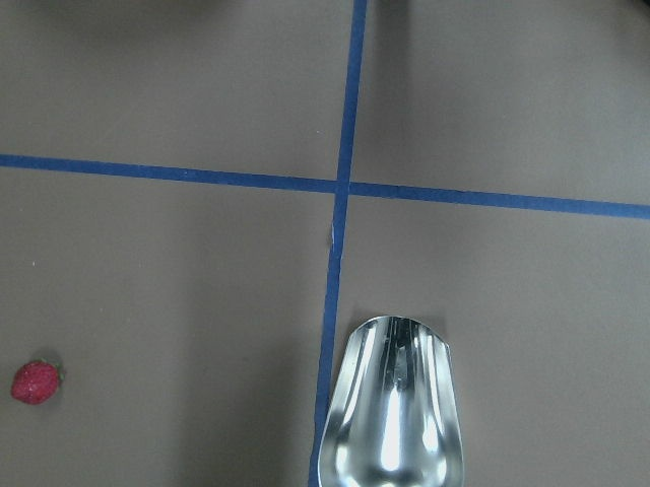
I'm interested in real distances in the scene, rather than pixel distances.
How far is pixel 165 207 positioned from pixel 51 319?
128 millimetres

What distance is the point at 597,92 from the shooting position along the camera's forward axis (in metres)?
0.347

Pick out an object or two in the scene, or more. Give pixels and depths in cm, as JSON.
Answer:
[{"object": "metal scoop", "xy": [391, 407], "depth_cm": 33.3}]

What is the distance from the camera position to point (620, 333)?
1.124 ft

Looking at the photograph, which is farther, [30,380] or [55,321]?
[55,321]

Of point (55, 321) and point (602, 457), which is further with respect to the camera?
point (55, 321)

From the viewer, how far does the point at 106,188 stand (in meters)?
0.372

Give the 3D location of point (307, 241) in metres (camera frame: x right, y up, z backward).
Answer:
(-0.015, 0.000, -0.360)

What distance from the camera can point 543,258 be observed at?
348mm

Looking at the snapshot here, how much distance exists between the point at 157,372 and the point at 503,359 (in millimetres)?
264

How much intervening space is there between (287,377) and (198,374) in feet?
0.229

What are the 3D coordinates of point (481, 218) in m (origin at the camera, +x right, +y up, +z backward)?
(0.116, 0.017, -0.351)

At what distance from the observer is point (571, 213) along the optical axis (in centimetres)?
34.7

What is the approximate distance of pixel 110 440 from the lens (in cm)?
36.8

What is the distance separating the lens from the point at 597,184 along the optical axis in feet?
1.135

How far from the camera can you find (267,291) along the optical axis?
14.24 inches

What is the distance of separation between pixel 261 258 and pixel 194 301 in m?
0.063
